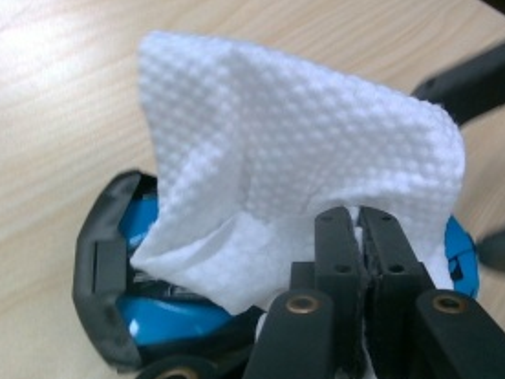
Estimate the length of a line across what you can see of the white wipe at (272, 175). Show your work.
True size ≈ 7.1 cm
Opposite edges: (157, 171), (461, 182)
Size in the image = √((461 - 157)² + (182 - 171)²) = 304 px
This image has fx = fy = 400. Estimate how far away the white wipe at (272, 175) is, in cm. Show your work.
Distance from the camera = focal length · true size / size in the image = 400 · 7.1 / 304 = 9.3 cm
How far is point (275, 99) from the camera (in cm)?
8.3
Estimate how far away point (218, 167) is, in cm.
8.8
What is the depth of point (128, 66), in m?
0.208
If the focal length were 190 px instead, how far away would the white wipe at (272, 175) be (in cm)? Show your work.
Distance from the camera = focal length · true size / size in the image = 190 · 7.1 / 304 = 4.4 cm
